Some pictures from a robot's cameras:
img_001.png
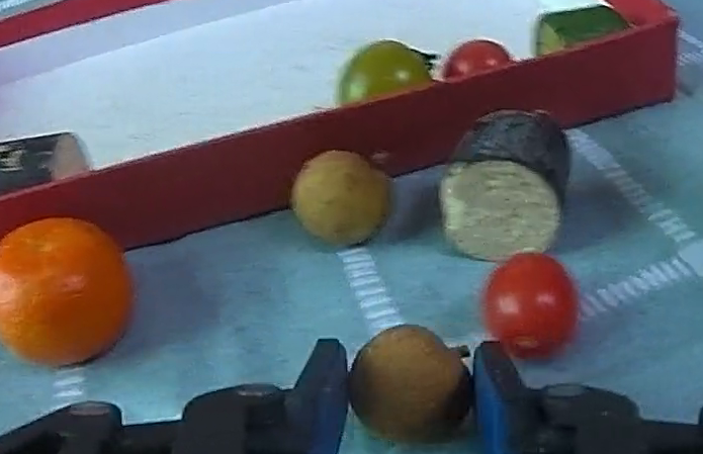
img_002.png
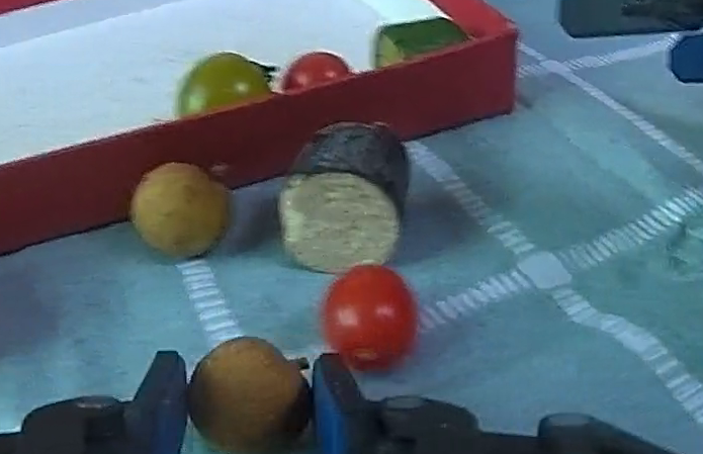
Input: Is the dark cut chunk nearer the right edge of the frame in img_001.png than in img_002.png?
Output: yes
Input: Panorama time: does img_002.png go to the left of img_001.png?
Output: no
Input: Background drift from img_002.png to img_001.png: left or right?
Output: right
